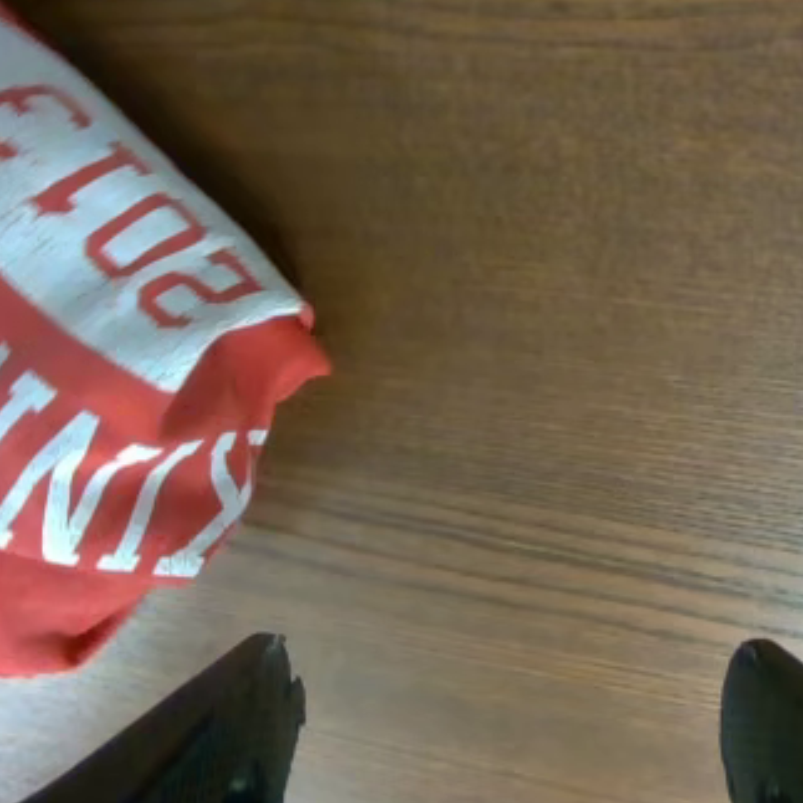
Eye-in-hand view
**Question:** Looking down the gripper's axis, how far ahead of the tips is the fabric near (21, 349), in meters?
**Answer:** Approx. 0.095 m.

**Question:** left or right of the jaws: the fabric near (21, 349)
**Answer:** From what I can see, left.

